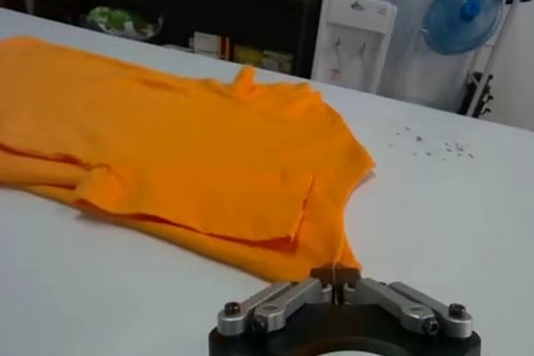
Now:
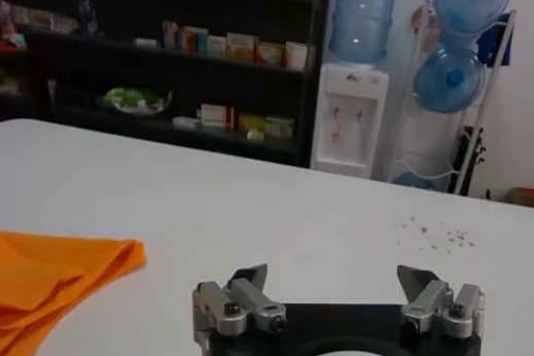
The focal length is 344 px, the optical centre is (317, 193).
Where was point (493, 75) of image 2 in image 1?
[510, 12]
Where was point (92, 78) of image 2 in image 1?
out of view
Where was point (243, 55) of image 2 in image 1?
out of view
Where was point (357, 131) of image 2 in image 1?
[358, 68]
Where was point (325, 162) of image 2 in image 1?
hidden
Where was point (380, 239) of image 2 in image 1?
[368, 142]
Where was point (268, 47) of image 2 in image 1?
out of view
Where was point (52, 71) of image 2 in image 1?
out of view
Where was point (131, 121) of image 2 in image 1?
hidden
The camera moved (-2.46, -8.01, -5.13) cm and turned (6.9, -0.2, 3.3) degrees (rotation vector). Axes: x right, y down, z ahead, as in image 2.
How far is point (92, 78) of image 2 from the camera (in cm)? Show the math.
Match in image 1: out of view, so can't triangulate
Estimated depth ~ 197.9 cm
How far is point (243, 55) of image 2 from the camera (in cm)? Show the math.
Match in image 1: out of view, so can't triangulate
Estimated depth ~ 170.0 cm
